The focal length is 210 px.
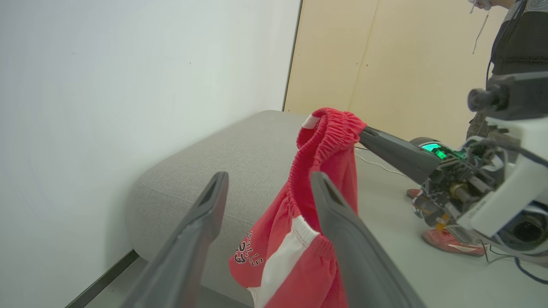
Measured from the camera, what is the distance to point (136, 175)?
0.591 metres

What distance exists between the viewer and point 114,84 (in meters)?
0.464

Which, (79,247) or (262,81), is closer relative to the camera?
(79,247)

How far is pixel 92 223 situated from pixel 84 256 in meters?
0.089

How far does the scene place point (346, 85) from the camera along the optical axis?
1813 mm

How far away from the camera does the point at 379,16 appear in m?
1.560

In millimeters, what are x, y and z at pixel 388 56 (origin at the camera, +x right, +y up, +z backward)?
(921, 728, -1645)

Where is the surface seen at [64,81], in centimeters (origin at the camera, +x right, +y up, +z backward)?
(-38.8, 12.5, -37.2)

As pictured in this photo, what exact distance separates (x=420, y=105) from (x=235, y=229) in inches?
72.93

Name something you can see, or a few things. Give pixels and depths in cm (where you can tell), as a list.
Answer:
- beige panel wall (385,64): 167.3 cm
- shorts (333,128): 17.7 cm
- person (513,38)

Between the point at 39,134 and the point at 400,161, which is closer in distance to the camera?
the point at 400,161

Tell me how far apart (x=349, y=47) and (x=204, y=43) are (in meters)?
1.383

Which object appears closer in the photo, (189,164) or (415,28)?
(189,164)

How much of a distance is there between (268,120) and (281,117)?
0.126 metres

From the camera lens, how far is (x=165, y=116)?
0.639 meters

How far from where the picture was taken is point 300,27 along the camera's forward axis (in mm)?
1702

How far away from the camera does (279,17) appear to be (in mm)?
1308

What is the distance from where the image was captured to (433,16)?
4.746 feet
